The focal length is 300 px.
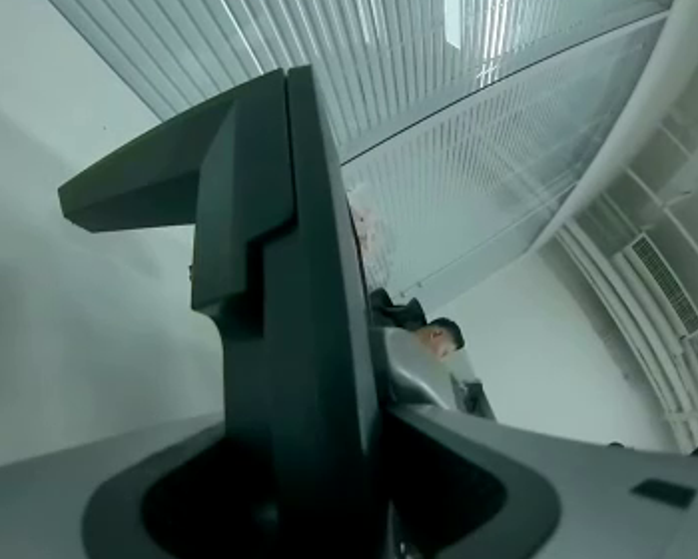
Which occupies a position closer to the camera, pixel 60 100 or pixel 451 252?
pixel 60 100

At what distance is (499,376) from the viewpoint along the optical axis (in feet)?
7.839

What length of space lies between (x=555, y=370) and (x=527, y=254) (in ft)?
3.521

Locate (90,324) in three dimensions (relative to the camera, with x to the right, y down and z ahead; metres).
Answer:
(-0.147, 0.028, 0.137)

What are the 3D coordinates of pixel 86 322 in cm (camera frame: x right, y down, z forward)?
(-14.7, 2.7, 13.5)

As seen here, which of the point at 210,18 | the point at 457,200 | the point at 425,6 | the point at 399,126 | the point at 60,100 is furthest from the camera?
the point at 457,200

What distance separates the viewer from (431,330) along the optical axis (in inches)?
51.24

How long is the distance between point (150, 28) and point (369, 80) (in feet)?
1.141

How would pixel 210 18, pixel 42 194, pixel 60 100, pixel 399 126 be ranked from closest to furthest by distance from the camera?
pixel 42 194 < pixel 60 100 < pixel 210 18 < pixel 399 126

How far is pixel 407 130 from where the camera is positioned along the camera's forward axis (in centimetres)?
55.2

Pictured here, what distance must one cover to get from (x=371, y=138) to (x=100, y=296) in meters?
0.535

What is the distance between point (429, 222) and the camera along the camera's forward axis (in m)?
1.012

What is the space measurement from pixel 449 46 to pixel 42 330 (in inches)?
26.06

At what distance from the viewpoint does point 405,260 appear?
121.7 cm

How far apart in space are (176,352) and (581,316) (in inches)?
128.87

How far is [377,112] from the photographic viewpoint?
524 mm

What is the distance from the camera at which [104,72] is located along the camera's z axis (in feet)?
0.704

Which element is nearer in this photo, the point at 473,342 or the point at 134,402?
the point at 134,402

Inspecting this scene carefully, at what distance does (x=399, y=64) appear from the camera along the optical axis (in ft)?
1.480

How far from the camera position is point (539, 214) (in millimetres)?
1741

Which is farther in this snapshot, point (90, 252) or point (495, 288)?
point (495, 288)

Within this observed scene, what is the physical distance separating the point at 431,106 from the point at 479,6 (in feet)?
0.686

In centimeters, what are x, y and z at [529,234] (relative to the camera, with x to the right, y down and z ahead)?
(132.9, -31.3, 206.0)
